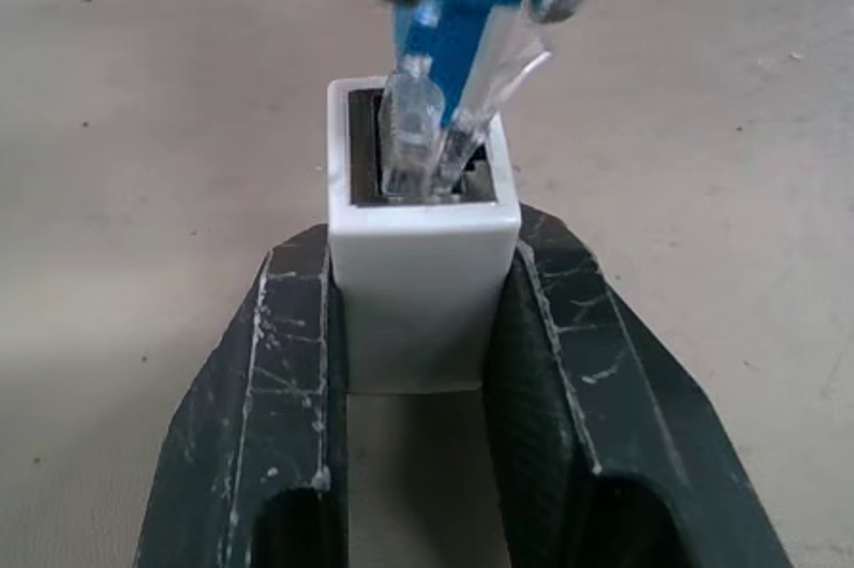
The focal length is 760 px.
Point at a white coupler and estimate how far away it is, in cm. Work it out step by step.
Location: (418, 284)
Endpoints: (328, 237), (517, 232)
Span in pixels = sqrt((517 - 328)^2 + (237 - 232)^2) = 189 px
Physical span: about 1.8 cm
Distance = focal length * physical span / span in pixels = 760 * 1.8 / 189 = 7.2 cm
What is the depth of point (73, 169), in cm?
11.3
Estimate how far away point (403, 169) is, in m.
0.07
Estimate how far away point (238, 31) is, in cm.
12.9
